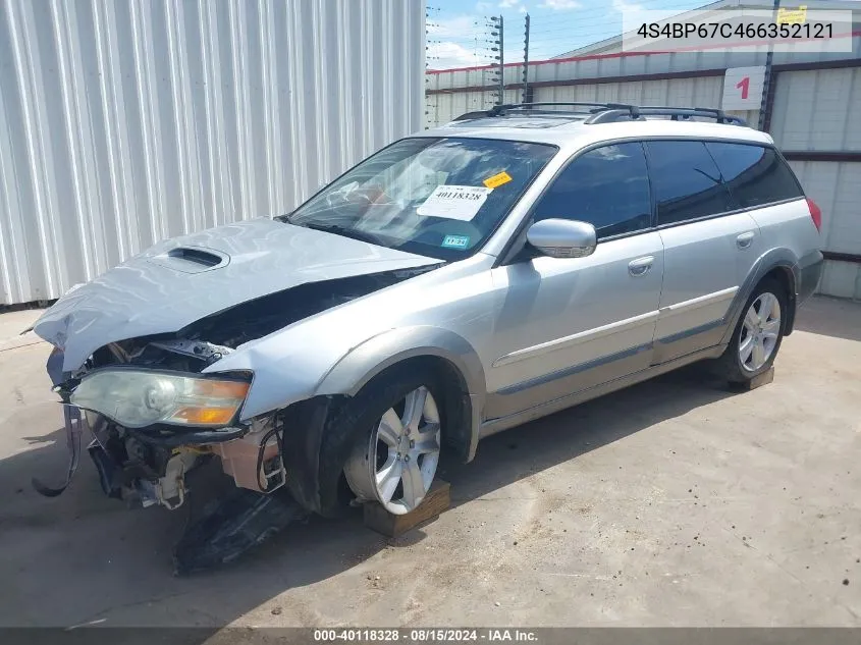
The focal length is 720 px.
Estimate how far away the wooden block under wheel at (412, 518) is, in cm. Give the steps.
Endpoints: (365, 525), (450, 496)
True span ≈ 40.2 cm
Span in pixels = √((450 - 365)² + (525 - 496)²) = 90 px
Depth = focal length · true span / span in pixels = 720 · 40.2 / 90 = 321.6 cm
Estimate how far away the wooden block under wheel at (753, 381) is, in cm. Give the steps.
Endpoints: (729, 387), (774, 368)
True span ≈ 34.6 cm
Span in pixels = √((774 - 729)² + (387 - 368)²) = 49 px
Depth = focal length · true span / span in pixels = 720 · 34.6 / 49 = 508.4 cm
